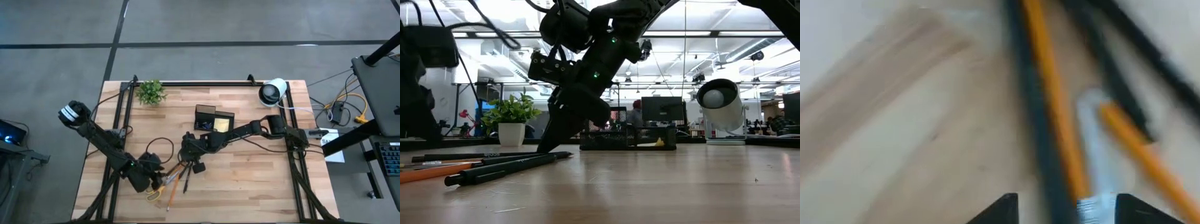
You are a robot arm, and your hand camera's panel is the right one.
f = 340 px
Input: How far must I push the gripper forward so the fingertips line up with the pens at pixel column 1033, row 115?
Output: ~55 millimeters
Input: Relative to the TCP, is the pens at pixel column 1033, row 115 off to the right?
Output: nope
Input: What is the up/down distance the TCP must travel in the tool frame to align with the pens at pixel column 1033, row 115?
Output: 17 millimeters up
